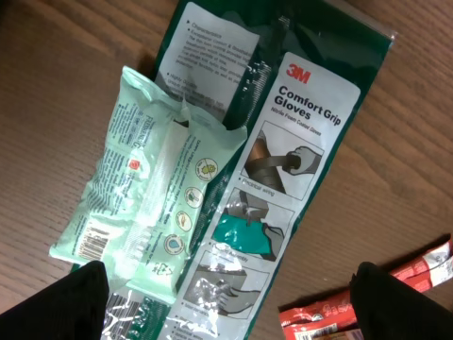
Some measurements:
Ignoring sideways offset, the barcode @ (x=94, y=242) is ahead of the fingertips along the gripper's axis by 2.9 inches.
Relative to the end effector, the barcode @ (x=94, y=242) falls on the left.
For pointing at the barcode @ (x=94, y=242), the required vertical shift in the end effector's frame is down.
